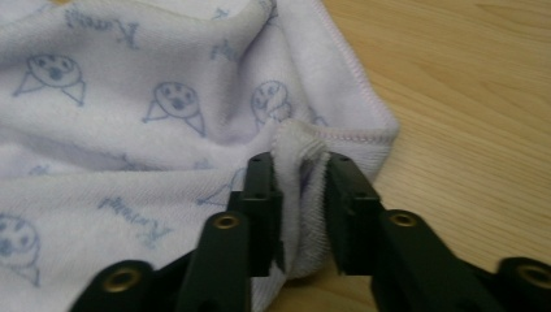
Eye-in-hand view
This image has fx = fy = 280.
Input: what depth is pixel (286, 20) at
Answer in cm. Return JSON.
Output: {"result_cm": 15.2}
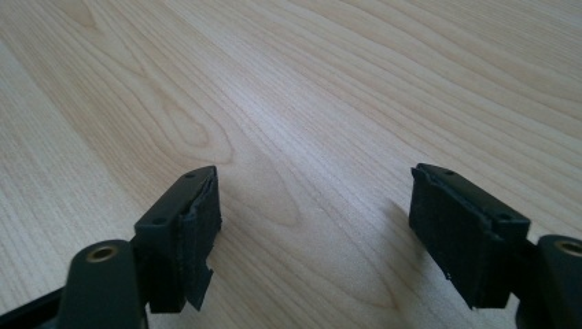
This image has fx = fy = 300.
Input: what depth is pixel (527, 84) at
Answer in cm. Return JSON.
Output: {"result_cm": 14.2}
